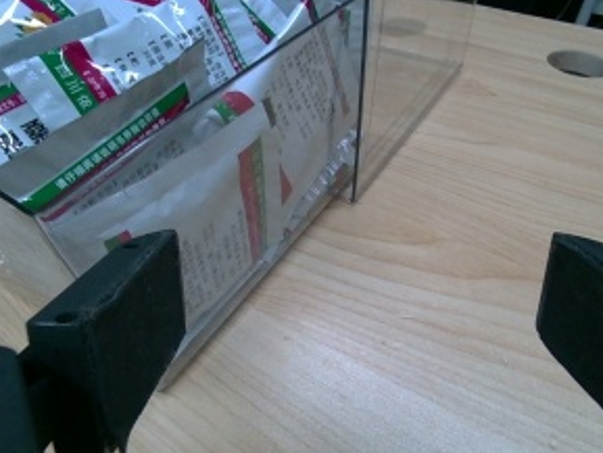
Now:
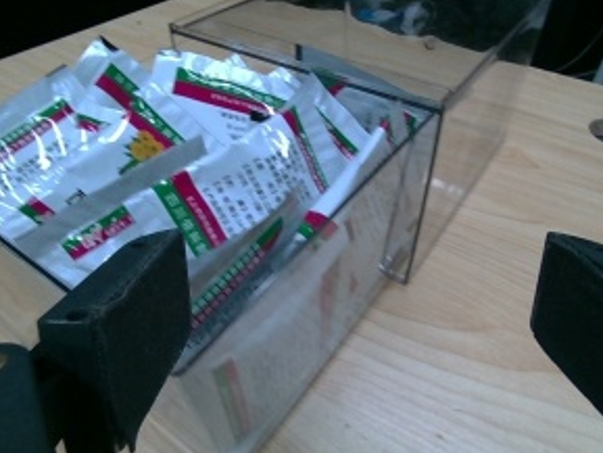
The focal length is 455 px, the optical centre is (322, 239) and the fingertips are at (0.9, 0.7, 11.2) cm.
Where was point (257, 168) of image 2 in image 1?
[165, 45]
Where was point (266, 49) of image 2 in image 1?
out of view
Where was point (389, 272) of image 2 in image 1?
[333, 191]
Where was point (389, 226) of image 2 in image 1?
[326, 129]
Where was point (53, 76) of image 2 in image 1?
out of view
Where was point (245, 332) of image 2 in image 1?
[142, 203]
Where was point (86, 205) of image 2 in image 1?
out of view
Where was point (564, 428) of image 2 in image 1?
[514, 330]
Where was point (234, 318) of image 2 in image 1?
[128, 185]
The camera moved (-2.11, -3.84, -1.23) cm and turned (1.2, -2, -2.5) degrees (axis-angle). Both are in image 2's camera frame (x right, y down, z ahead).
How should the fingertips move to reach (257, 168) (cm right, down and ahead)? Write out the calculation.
Match in image 1: (165, 45)
Lens distortion: small
Without the rotation = (165, 45) rotated by (-1.2, 2, 2.5) degrees = (192, 52)
Disparity in y = 52 - 168 = -116 px
Pixels from centre = 52 - 239 = -187 px
Depth = (focal length × move down - pixels from centre × move ahead) / disparity = (455 × (-3.84) - (-187) × (-1.23)) / (-116) = (-1747.2 - 230.01) / (-116) = -1977.21 / (-116) = 17.0 cm
Right of the camera = (x - centre x) × depth / focal length = (257 - 322) × 17.0 / 455 = -2.4 cm
Down from the camera = (y - centre y) × depth / focal length = (168 - 239) × 17.0 / 455 = -2.7 cm
Offset = (right, down, depth) - fingertips = (-2.4, -2.7, 17.0) - (0.9, 0.7, 11.2) = (-3.3, -3.4, 5.8) cm
Between the fingers? no
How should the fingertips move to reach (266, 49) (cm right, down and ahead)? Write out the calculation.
Match in image 1: out of view, so can't triangulate
Estimated depth ≈ 23.3 cm
Right of the camera = (x - centre x) × depth / focal length = (266 - 322) × 23.3 / 455 = -2.9 cm
Down from the camera = (y - centre y) × depth / focal length = (49 - 239) × 23.3 / 455 = -9.7 cm
Offset = (right, down, depth) - fingertips = (-2.9, -9.7, 23.3) - (0.9, 0.7, 11.2) = (-3.8, -10.4, 12.1) cm
Between the fingers? no
